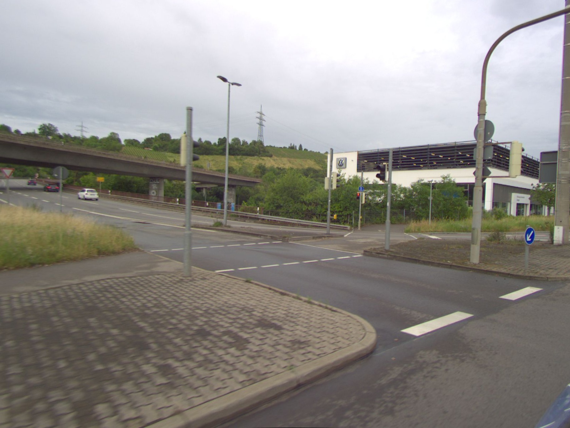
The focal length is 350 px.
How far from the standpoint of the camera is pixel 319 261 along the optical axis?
9.86 m

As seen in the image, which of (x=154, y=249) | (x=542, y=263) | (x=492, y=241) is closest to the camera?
(x=542, y=263)

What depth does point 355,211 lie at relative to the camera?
99.7 ft

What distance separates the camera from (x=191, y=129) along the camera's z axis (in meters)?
7.03

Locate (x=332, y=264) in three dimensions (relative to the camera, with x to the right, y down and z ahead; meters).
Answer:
(1.29, 1.30, 9.48)

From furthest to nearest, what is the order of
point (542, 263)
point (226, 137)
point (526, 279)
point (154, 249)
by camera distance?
1. point (226, 137)
2. point (154, 249)
3. point (542, 263)
4. point (526, 279)

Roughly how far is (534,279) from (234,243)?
951 centimetres

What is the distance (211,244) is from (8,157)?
238 ft

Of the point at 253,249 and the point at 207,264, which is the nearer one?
the point at 207,264

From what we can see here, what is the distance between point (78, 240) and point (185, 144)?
14.7 feet

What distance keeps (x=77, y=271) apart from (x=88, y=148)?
266 ft

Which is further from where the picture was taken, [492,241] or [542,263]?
[492,241]

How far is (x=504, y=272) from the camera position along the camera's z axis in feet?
27.4

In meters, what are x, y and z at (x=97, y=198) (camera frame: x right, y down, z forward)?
(-24.96, -2.00, 47.85)

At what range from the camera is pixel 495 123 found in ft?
30.1

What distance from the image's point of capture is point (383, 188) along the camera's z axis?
113 feet

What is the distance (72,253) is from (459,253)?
11.1 metres

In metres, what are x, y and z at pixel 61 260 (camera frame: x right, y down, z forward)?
(-5.33, 1.06, 8.62)

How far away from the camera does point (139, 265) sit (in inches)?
330

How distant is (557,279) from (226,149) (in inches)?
658

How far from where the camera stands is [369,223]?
32.4 meters

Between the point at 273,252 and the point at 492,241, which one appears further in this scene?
the point at 492,241

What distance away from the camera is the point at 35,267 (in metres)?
7.88
